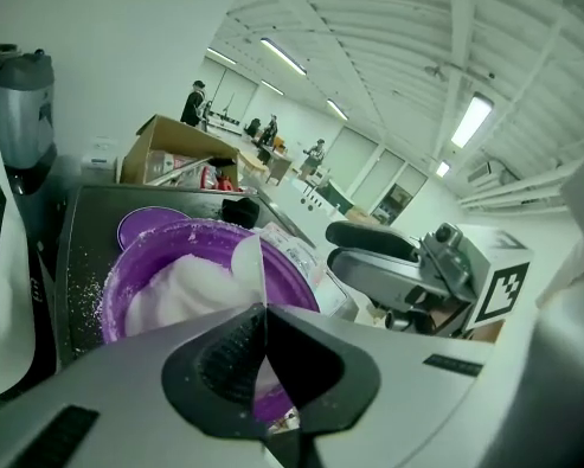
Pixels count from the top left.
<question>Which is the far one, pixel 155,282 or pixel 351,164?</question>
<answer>pixel 351,164</answer>
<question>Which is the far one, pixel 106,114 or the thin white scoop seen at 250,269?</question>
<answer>pixel 106,114</answer>
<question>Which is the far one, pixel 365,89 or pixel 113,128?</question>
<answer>pixel 365,89</answer>
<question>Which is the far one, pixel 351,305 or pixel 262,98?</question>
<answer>pixel 262,98</answer>
